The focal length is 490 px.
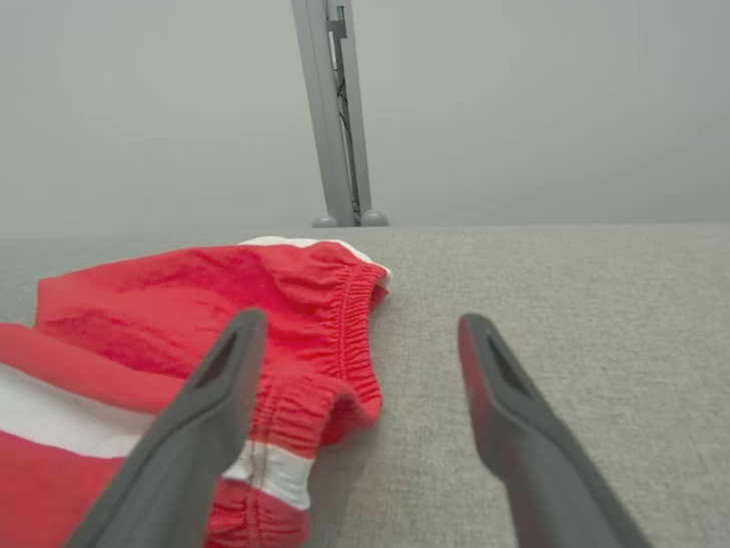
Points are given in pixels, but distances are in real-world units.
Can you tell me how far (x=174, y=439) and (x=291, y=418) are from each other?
0.204ft

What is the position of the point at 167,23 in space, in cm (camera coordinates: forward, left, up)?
(62.0, 24.6, 31.2)

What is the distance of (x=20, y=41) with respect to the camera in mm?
668

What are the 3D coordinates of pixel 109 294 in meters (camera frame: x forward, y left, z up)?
(0.241, 0.127, -0.010)

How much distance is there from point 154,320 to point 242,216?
21.20 inches

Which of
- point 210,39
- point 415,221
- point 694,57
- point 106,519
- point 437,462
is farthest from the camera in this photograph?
point 415,221

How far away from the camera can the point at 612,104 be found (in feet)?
1.885

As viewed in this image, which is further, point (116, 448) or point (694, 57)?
point (694, 57)

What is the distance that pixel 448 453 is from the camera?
190 millimetres

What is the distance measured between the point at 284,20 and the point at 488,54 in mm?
243

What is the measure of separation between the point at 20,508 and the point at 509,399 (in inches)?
6.32

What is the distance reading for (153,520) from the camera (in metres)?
0.060

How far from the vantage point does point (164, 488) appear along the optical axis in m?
0.065

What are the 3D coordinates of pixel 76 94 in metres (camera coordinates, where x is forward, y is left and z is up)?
(0.693, 0.405, 0.252)

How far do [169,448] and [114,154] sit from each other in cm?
77.0

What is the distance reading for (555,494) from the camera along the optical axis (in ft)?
0.221

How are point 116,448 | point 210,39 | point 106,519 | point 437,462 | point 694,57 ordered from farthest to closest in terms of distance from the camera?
1. point 210,39
2. point 694,57
3. point 437,462
4. point 116,448
5. point 106,519

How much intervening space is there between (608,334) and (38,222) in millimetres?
908

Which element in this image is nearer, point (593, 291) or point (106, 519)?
point (106, 519)

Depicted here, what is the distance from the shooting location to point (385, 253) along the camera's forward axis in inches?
13.64

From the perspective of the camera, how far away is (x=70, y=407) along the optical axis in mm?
167

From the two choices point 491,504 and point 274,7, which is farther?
point 274,7

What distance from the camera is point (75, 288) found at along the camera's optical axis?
0.236 m
